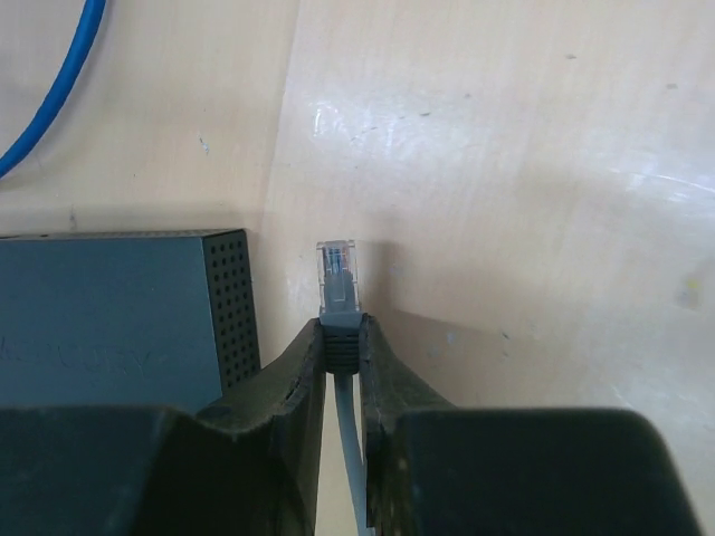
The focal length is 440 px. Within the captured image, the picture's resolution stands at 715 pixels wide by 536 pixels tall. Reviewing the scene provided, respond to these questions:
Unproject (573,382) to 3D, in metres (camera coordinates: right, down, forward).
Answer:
(0.068, 0.035, 0.139)

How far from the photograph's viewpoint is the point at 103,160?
190mm

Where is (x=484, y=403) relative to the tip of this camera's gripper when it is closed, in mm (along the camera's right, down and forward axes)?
(48, 26, 1)

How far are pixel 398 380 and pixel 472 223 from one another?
0.220 feet

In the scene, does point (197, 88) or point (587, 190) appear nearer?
point (587, 190)

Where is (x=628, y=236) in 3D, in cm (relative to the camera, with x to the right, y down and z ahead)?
(7.7, -1.0, 12.6)

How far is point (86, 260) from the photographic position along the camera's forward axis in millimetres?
167

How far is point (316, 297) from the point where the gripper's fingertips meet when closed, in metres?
0.02

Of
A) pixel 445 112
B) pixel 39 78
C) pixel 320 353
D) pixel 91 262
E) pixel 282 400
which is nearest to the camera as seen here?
pixel 282 400

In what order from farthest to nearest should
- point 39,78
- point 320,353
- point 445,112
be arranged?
point 39,78 → point 445,112 → point 320,353

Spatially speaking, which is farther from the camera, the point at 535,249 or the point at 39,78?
the point at 39,78

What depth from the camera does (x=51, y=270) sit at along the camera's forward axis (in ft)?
0.58

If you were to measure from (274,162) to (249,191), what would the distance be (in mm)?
15

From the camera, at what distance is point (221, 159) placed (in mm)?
169

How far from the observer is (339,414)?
153mm

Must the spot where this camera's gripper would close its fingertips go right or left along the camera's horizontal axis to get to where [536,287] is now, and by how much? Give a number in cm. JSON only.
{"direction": "right", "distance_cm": 6.0}

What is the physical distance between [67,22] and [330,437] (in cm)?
20.3

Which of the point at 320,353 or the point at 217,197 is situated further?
the point at 217,197

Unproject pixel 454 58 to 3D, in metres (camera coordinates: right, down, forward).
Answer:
(0.029, -0.065, 0.133)

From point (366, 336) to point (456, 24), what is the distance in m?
0.10

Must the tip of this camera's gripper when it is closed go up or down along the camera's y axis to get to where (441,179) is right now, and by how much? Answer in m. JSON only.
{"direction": "up", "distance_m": 0.049}

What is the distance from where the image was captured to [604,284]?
0.13 meters

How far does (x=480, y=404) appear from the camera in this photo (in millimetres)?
151

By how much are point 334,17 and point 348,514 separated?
187mm

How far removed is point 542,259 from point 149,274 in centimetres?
13.4

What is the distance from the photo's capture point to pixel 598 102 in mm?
122

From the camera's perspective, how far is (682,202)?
0.393ft
